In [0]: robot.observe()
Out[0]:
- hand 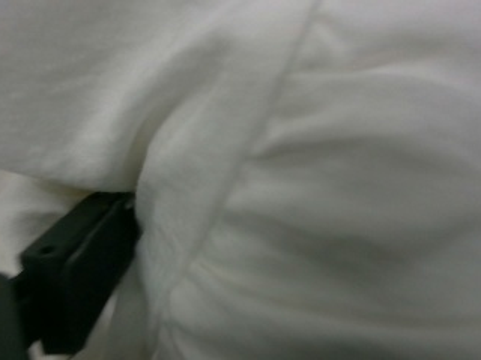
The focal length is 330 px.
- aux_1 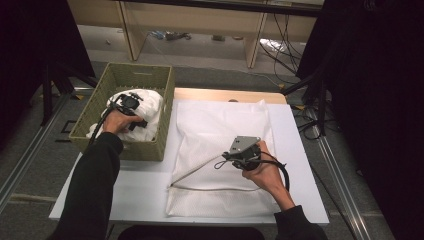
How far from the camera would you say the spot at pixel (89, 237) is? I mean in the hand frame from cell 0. ~7 cm.
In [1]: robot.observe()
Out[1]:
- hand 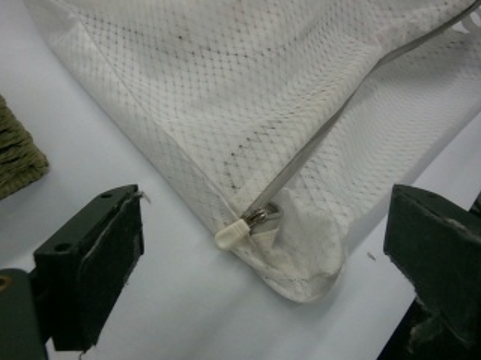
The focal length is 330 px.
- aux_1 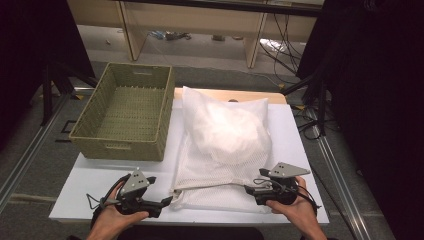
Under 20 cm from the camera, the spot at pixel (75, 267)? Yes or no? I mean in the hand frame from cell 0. Yes.
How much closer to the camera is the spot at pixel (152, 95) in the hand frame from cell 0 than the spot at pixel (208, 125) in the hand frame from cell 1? 14 cm.
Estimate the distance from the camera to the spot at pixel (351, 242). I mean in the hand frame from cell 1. ~18 cm.
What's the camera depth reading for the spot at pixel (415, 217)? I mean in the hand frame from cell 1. ~8 cm.
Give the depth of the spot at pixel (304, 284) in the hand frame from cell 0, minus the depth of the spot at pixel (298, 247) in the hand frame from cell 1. -10 cm.
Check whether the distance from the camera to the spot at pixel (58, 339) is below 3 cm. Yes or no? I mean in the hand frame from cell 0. No.
